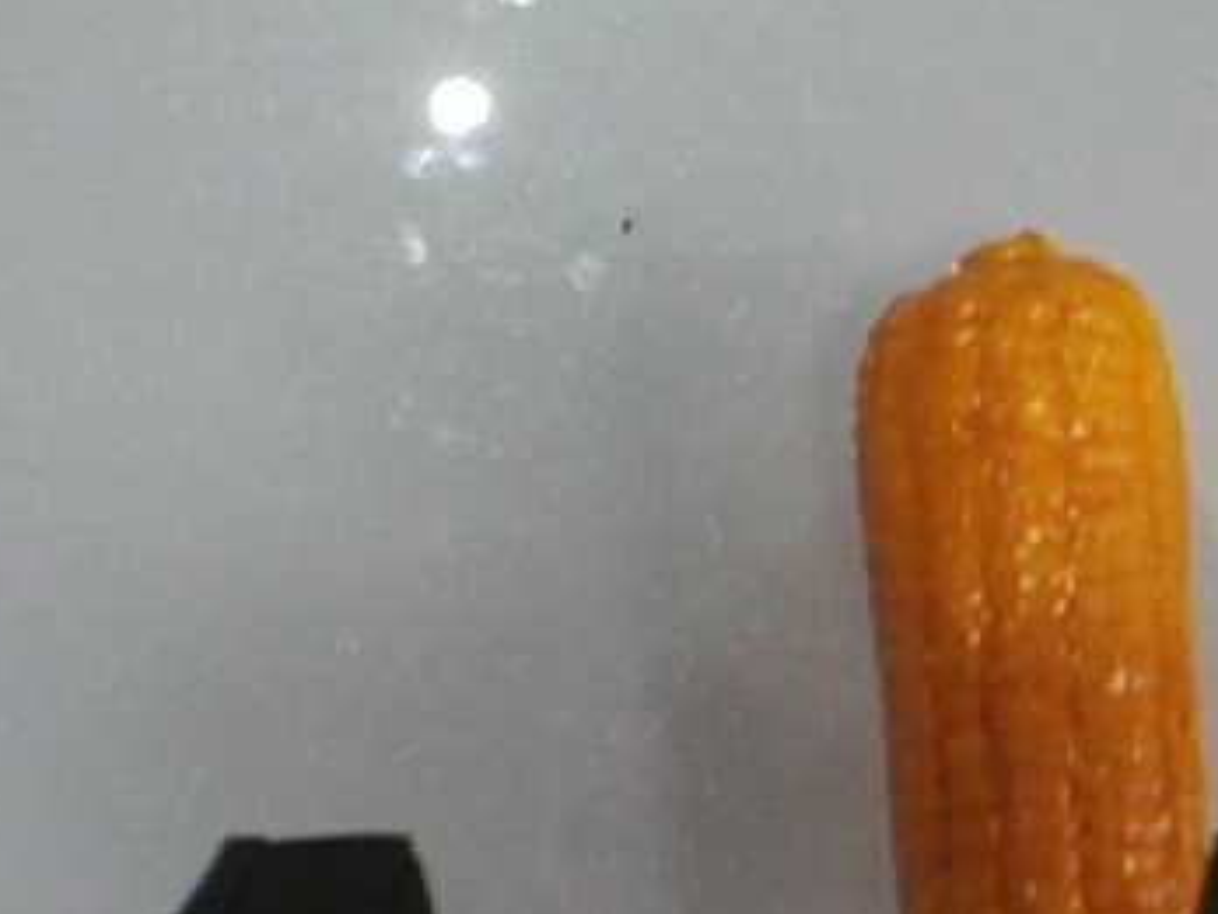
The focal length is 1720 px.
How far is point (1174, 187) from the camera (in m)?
0.272
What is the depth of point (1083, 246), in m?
0.270
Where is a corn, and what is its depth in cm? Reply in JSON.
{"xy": [1020, 421], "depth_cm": 21.8}
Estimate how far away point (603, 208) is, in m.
0.277
